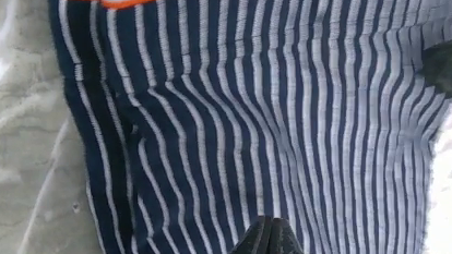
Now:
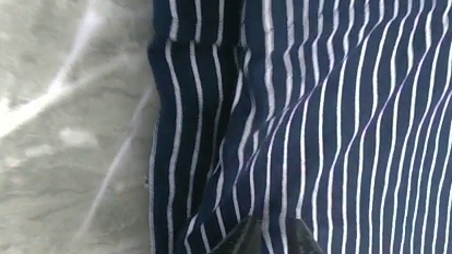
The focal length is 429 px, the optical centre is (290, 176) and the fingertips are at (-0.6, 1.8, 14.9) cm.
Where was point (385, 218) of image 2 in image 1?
[322, 215]
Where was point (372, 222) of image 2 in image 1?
[312, 220]
